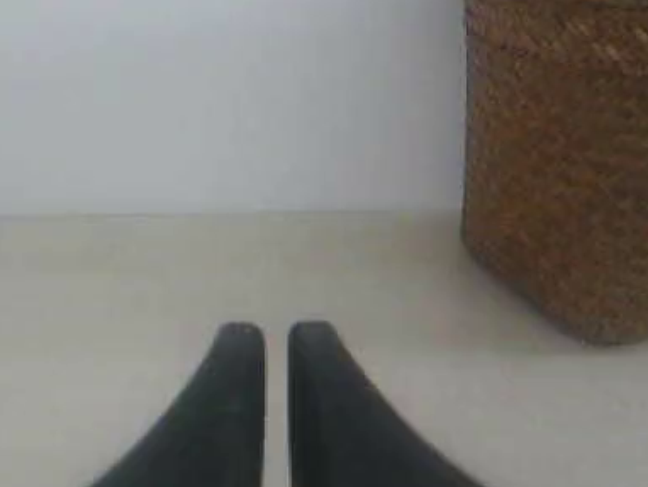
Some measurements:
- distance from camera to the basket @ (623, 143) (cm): 46.7
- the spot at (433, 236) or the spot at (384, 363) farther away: spot at (433, 236)
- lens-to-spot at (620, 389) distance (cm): 50.8
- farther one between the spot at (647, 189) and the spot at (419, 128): spot at (419, 128)
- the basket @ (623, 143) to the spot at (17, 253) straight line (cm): 43.2
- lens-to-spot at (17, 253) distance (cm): 62.7
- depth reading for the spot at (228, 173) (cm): 68.0
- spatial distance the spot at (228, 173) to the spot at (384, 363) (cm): 23.7
